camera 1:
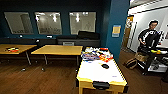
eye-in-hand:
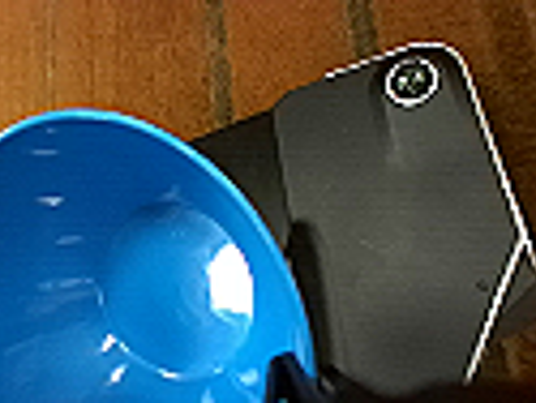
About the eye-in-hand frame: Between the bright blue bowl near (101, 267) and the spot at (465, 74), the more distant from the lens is the spot at (465, 74).
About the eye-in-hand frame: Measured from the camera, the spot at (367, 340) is 42.7 centimetres away.
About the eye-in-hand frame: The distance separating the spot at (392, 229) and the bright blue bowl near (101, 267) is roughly 33.0 centimetres.
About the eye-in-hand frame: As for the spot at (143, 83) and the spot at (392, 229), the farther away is the spot at (143, 83).
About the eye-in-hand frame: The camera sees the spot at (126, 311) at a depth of 18.8 centimetres.
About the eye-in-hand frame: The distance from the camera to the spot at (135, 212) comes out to 18.4 centimetres.
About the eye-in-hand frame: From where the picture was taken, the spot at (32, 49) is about 119.2 centimetres away.
